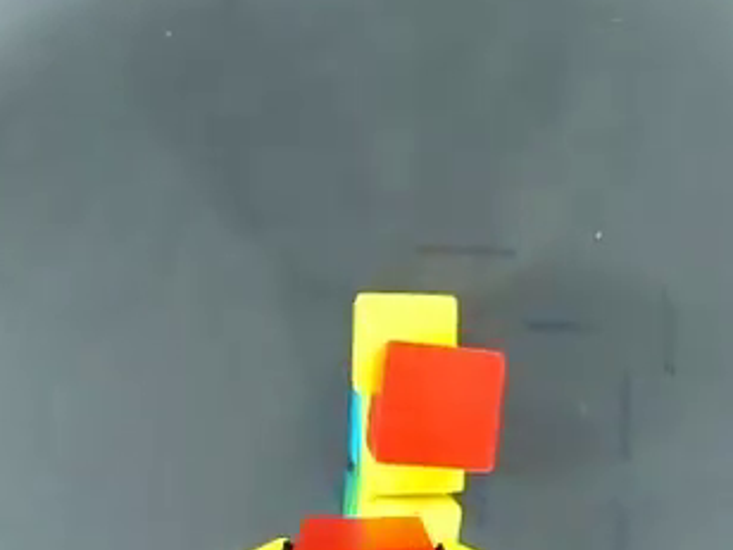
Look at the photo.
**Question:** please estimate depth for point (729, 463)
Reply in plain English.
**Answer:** It's roughly 22.9 centimetres from the lens.

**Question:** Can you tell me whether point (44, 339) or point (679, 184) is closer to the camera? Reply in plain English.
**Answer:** Point (44, 339), I think.

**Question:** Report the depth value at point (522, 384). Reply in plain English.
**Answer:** Depth: 23.3 centimetres.

